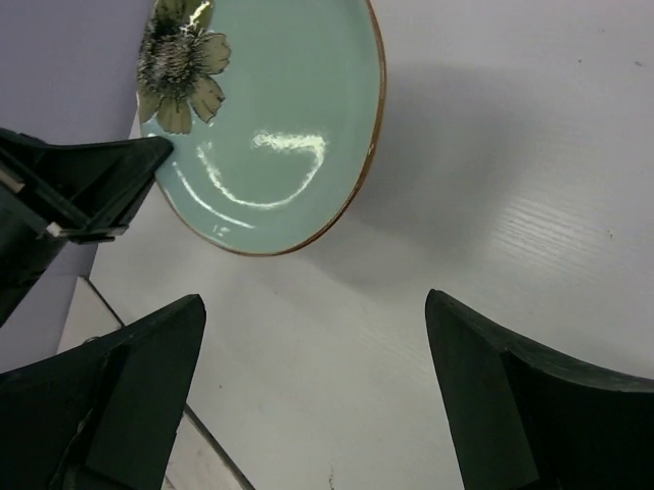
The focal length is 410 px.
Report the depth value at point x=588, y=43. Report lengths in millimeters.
256 mm

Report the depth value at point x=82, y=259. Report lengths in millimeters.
713 mm

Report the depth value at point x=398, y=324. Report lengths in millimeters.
321 mm

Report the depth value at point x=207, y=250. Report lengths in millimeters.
491 mm

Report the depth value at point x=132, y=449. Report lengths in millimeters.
95 mm

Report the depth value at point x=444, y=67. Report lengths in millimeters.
317 mm

